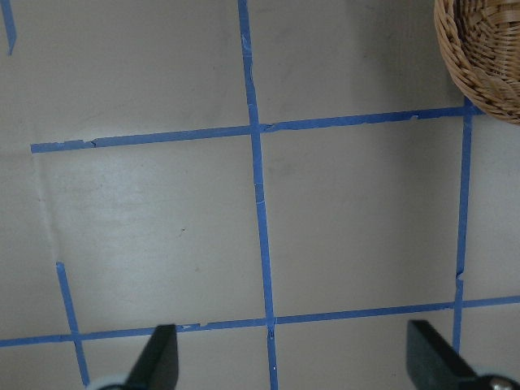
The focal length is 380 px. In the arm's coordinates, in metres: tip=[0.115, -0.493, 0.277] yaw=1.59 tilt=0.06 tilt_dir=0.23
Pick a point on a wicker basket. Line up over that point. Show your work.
Wicker basket: pixel (477, 30)
Where the gripper would land: (269, 203)
Offset right in the picture ≈ 0.215 m
Offset up in the picture ≈ 0.179 m
Picture right, in the arm's axes = (cos(yaw), sin(yaw)) = (cos(1.59), sin(1.59)) = (-0.019, 1.000)
Picture up, in the arm's axes = (-sin(yaw), cos(yaw)) = (-1.000, -0.019)
Move = offset right × picture right + offset up × picture up = 0.215 × (-0.019, 1.000) + 0.179 × (-1.000, -0.019) = (-0.183, 0.212) m
Goal = tip + move = (0.115, -0.493) + (-0.183, 0.212) = (-0.068, -0.281) m
Distance to move = √((-0.183)² + 0.212²) = 0.280 m
Already lined up (within 0.02 m)? 0.280 ≥ 0.02, so no
